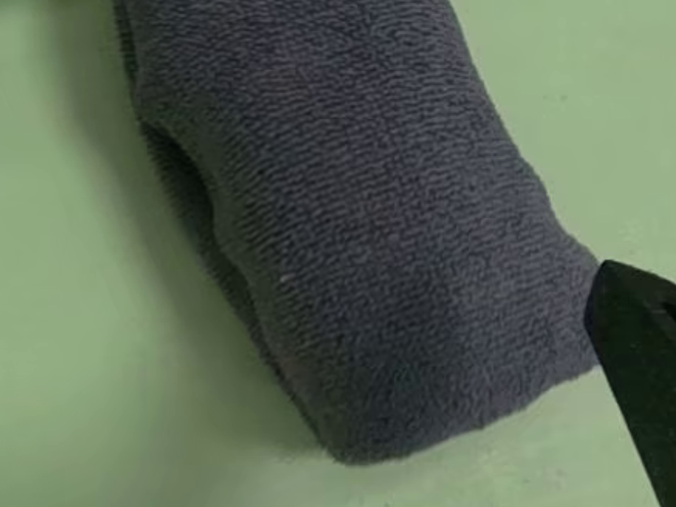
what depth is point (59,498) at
18.5 centimeters
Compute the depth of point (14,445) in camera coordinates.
18.6 centimeters
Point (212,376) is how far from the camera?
19.9 centimeters
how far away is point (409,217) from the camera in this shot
16.5 centimeters
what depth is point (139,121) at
21.1 centimeters
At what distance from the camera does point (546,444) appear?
21.0 centimeters
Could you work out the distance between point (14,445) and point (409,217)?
8.8 centimeters
